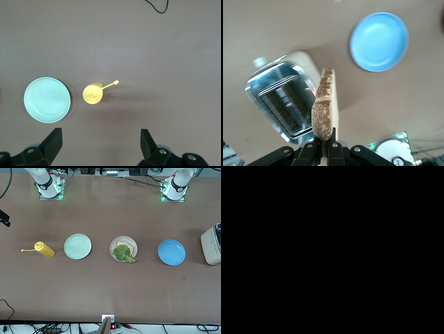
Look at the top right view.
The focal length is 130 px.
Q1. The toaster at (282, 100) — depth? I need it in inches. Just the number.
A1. 13.6

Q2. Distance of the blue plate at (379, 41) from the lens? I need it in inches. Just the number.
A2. 18.8

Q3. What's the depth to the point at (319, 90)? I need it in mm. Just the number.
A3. 157

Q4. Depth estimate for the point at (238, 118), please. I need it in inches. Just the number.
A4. 21.9

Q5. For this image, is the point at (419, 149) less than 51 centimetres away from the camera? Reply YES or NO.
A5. NO

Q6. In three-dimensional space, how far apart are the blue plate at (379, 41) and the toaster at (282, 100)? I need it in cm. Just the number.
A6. 37.7

